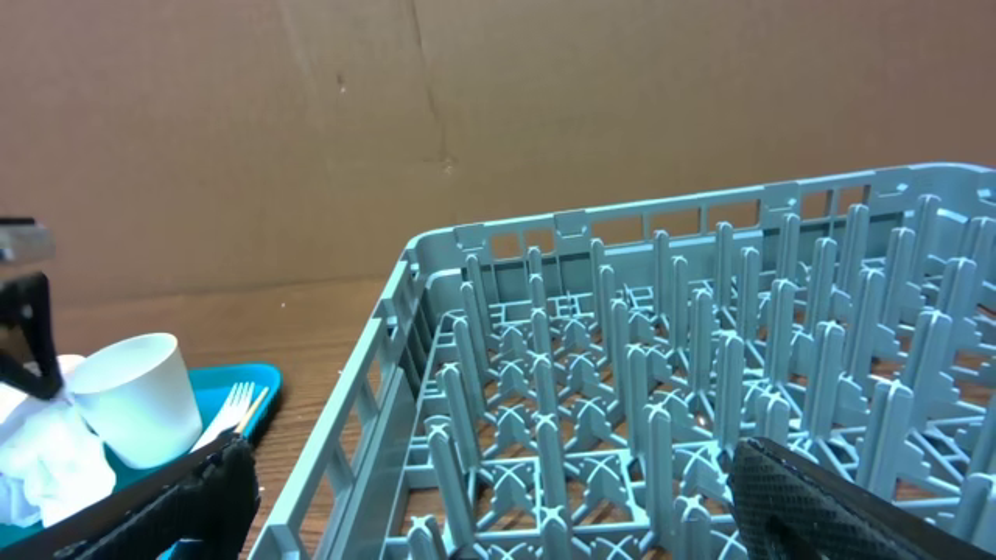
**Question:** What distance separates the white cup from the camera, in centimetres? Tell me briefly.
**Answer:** 34.3 centimetres.

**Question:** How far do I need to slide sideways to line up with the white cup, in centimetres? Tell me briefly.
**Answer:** Roughly 25.0 centimetres left.

